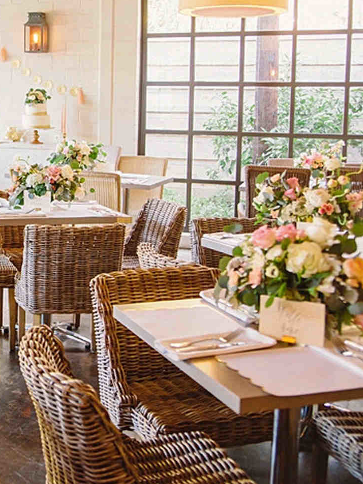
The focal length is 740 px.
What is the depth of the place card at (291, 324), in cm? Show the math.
Opposite edges: (259, 317), (325, 326)
Real size ~ 18.5 cm
Size in the image = sqrt((325 - 259)**2 + (326 - 317)**2) = 67 px
Depth = focal length * real size / size in the image = 740 * 18.5 / 67 = 204.3 cm
